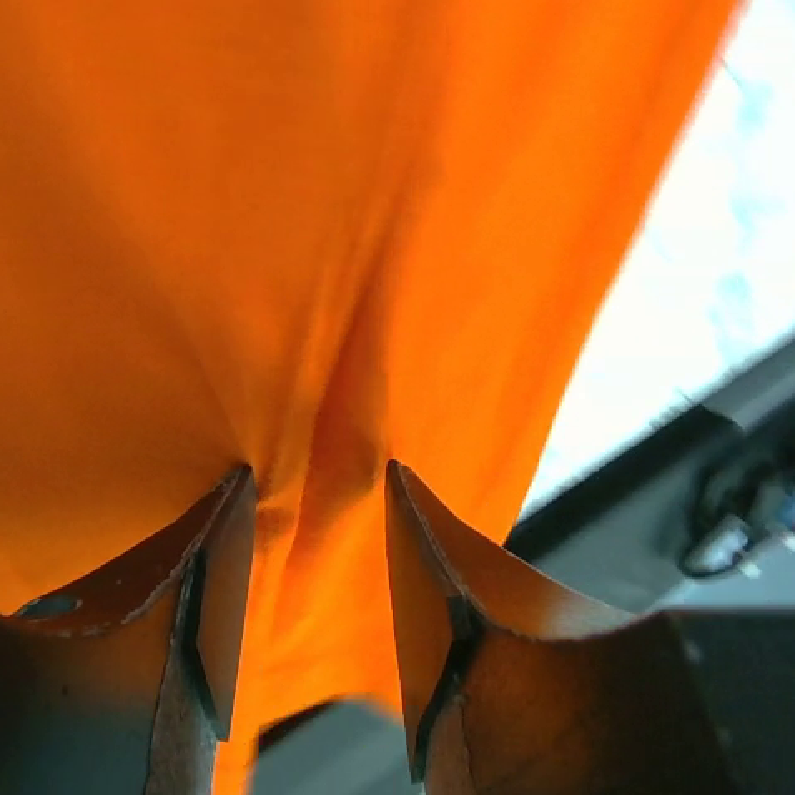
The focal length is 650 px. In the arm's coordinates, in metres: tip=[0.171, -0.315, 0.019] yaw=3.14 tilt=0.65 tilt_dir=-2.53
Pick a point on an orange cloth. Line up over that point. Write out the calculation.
Orange cloth: at (115, 250)
Going straight down, the gripper lands at: (310, 479)
Error right in the image ≈ -0.034 m
Error up in the image ≈ 0.058 m
Image right, in the arm's axes = (cos(yaw), sin(yaw)) = (cos(3.14), sin(3.14)) = (-1.000, 0.002)
Image up, in the arm's axes = (-sin(yaw), cos(yaw)) = (-0.002, -1.000)
Move = error right × image right + error up × image up = -0.034 × (-1.000, 0.002) + 0.058 × (-0.002, -1.000) = (0.034, -0.058) m
Target = tip + move = (0.171, -0.315) + (0.034, -0.058) = (0.205, -0.373) m
Length of the move = √(0.034² + (-0.058)²) = 0.067 m
Lined up already (within 0.02 m)? 0.067 ≥ 0.02, so no
